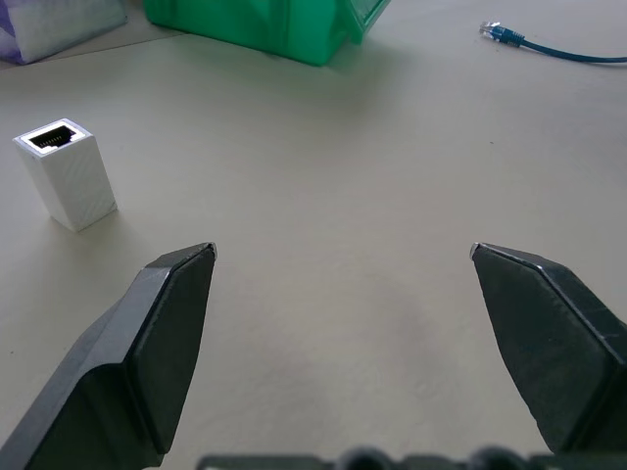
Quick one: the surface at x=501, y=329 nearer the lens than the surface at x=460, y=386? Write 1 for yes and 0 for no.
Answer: 1
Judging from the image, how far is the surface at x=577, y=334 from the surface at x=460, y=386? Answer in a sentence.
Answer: The straight-line distance between the surface at x=577, y=334 and the surface at x=460, y=386 is 6.6 centimeters.
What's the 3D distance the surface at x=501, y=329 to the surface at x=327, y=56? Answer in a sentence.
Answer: From the surface at x=501, y=329 to the surface at x=327, y=56 it is 23.4 centimeters.
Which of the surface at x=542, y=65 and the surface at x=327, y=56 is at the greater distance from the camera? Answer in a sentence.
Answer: Between the surface at x=327, y=56 and the surface at x=542, y=65, the one that lies farther from the camera is the surface at x=542, y=65.
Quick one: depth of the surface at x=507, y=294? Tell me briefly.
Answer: The camera depth at the surface at x=507, y=294 is 8.8 centimeters.
